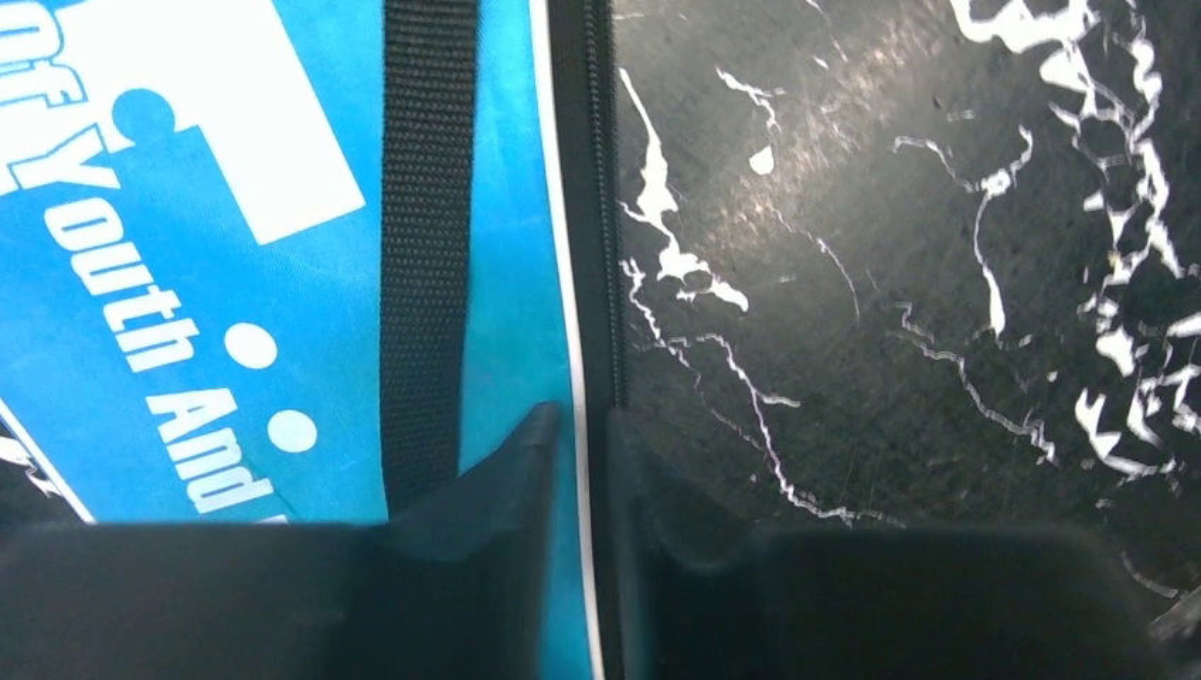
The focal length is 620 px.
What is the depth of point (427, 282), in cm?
14.7
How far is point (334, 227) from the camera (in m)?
0.142
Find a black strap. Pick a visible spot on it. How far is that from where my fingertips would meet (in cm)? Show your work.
Where the fingertips would meet: pixel (580, 419), depth ~ 14.9 cm
Black strap: pixel (407, 329), depth ~ 15.0 cm
Ahead = object depth - fingertip depth = 15.0 - 14.9 = 0.1 cm
Right of the fingertips ~ -4.2 cm
Down from the fingertips ~ -2.2 cm
Total distance = sqrt(ahead**2 + right**2 + down**2) = sqrt(0.1**2 + (-4.2)**2 + (-2.2)**2) = 4.7 cm
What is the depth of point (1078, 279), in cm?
15.6
